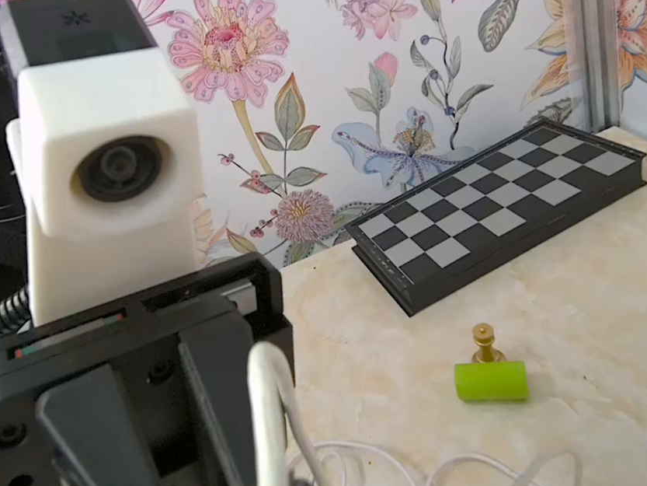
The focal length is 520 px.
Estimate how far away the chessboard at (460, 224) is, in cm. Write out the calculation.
Actual span ~ 32.3 cm
Edge pixels: (374, 273), (609, 141)
Apparent span = sqrt((609 - 374)**2 + (273 - 141)**2) = 270 px
Depth = focal length * actual span / apparent span = 520 * 32.3 / 270 = 62.2 cm
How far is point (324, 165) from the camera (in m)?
0.748
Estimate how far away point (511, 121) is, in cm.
76.3
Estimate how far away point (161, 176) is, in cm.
10.7
